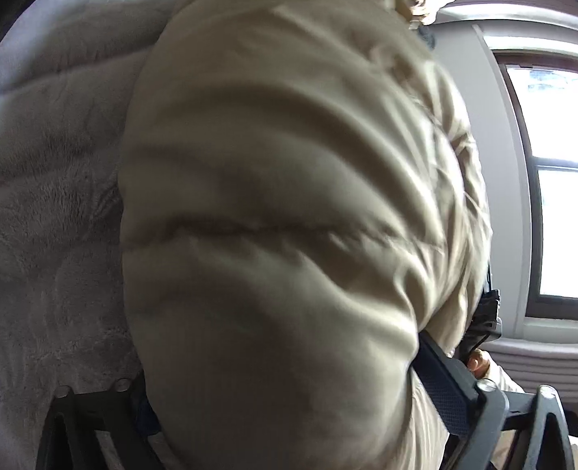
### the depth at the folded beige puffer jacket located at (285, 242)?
6.2 centimeters

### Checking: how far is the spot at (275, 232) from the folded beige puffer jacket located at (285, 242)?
0.4 centimeters

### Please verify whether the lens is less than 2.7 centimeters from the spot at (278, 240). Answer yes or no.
no

